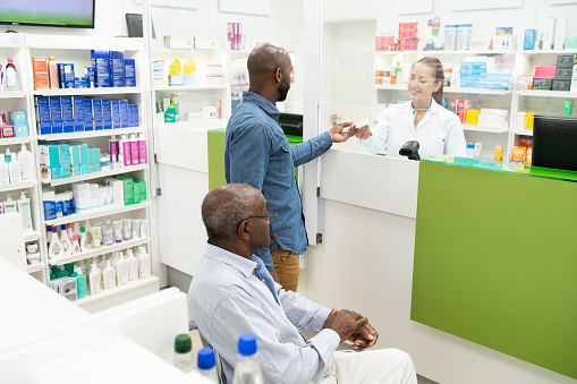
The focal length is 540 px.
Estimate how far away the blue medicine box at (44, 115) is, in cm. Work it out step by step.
Edge pixels: (42, 96), (45, 134)
Real size ≈ 27.5 cm
Size in the image = √((45 - 42)² + (134 - 96)²) = 38 px
Depth = focal length · real size / size in the image = 540 · 27.5 / 38 = 390.8 cm
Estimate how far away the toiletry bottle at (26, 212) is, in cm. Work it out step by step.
Edge pixels: (22, 191), (27, 232)
Real size ≈ 29.4 cm
Size in the image = √((27 - 22)² + (232 - 191)²) = 41 px
Depth = focal length · real size / size in the image = 540 · 29.4 / 41 = 387.2 cm
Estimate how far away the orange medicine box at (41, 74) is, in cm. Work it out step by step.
Edge pixels: (39, 57), (42, 89)
Real size ≈ 23.3 cm
Size in the image = √((42 - 39)² + (89 - 57)²) = 32 px
Depth = focal length · real size / size in the image = 540 · 23.3 / 32 = 393.2 cm
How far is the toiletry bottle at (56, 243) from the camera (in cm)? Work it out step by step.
Edge pixels: (55, 226), (55, 259)
Real size ≈ 24.9 cm
Size in the image = 259 - 226 = 33 px
Depth = focal length · real size / size in the image = 540 · 24.9 / 33 = 407.5 cm
